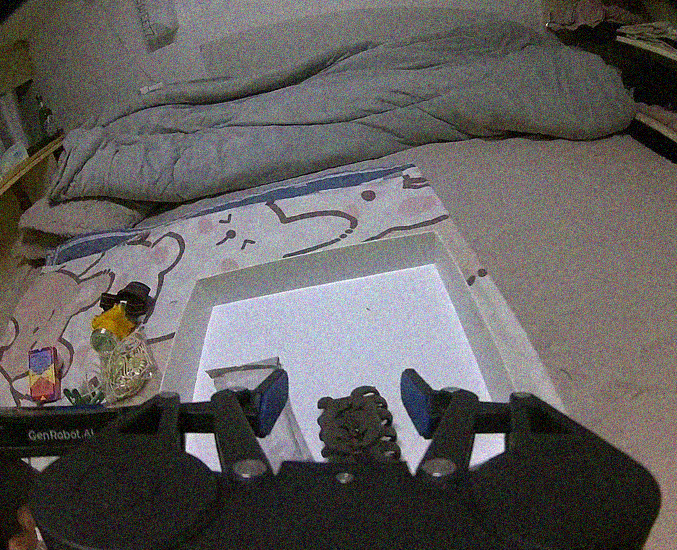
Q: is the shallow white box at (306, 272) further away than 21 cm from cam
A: Yep.
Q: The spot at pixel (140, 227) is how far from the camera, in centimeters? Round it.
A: 75 cm.
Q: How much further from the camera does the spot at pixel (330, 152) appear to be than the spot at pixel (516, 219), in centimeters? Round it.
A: 23 cm.
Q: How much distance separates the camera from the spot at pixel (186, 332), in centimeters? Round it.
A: 35 cm.
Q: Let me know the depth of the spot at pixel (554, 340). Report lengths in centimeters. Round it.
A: 30 cm.
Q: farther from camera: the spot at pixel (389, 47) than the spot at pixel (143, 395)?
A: Yep.
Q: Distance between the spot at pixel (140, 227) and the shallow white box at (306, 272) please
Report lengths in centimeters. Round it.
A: 61 cm.
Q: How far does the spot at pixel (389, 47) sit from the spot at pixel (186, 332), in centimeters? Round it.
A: 101 cm.
